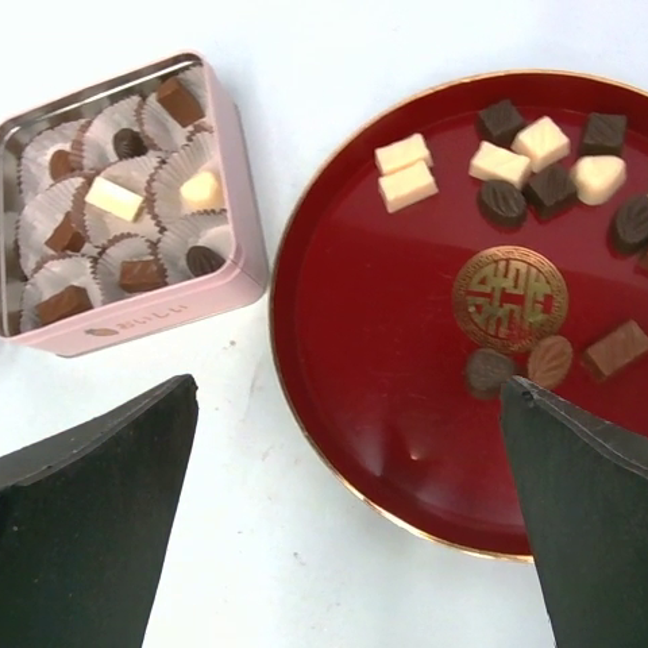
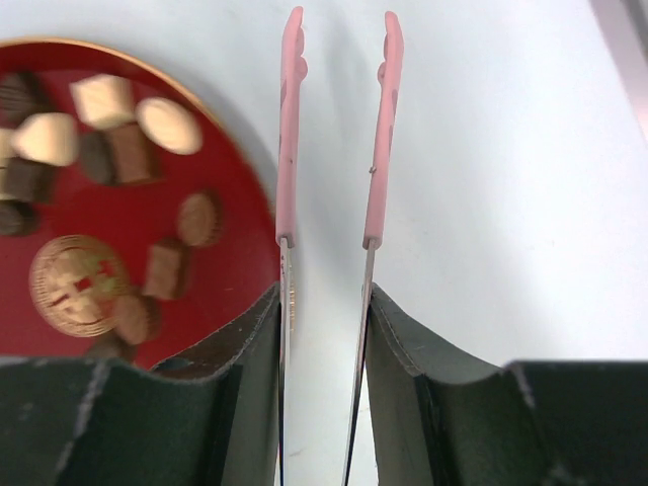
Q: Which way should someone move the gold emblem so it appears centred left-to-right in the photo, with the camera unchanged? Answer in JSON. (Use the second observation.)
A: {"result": "right"}
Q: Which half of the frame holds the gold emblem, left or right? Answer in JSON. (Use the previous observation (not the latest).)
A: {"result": "right"}
